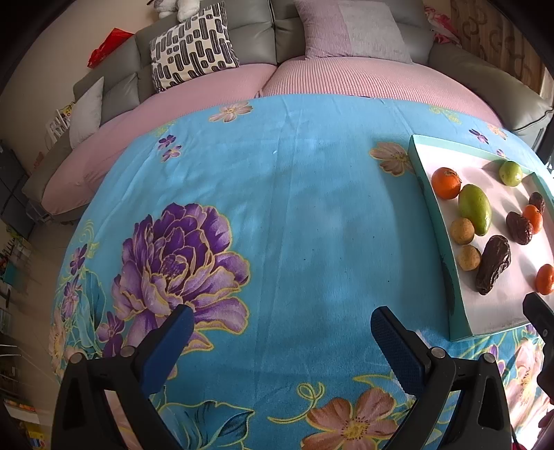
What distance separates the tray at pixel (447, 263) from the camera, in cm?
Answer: 13.6 cm
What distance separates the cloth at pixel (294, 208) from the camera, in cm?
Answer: 20.5 cm
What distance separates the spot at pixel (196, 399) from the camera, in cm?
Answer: 12.6 cm
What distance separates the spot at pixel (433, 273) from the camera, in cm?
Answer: 14.9 cm
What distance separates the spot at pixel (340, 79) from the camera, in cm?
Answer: 38.3 cm
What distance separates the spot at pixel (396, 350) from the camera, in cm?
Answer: 7.4 cm
